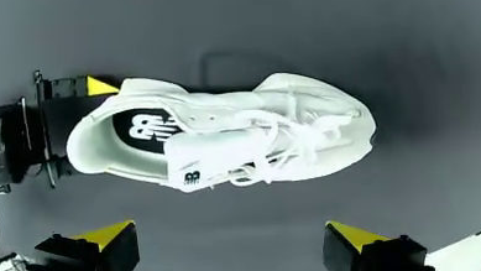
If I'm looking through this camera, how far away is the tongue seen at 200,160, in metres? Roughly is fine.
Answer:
Approx. 0.17 metres
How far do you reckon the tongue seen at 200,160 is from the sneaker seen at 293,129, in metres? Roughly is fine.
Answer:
Approx. 0.07 metres
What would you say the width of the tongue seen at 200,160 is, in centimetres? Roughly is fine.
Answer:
Approx. 4 centimetres
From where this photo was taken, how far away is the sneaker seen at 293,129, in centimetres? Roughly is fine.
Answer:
Approx. 19 centimetres
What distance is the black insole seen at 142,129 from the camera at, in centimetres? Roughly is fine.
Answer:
Approx. 25 centimetres
